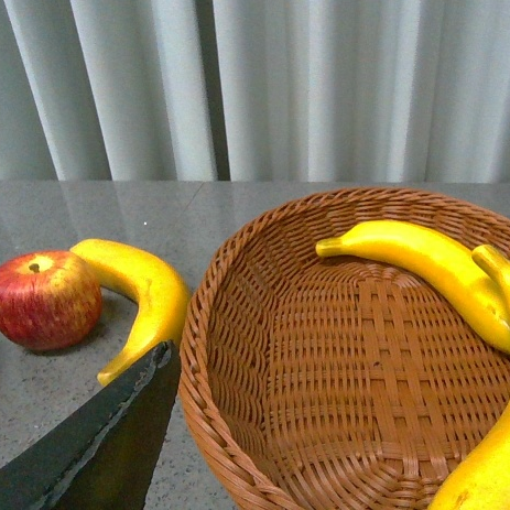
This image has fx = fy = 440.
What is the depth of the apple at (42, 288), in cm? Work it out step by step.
Real span ≈ 7.2 cm
Edge pixels: (37, 252), (51, 349)
Span in the image = √((51 − 37)² + (349 − 252)²) = 98 px
Depth = focal length × real span / span in the image = 440 × 7.2 / 98 = 32.3 cm
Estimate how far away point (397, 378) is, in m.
0.287
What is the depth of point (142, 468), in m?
0.082
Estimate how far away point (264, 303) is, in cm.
34.4
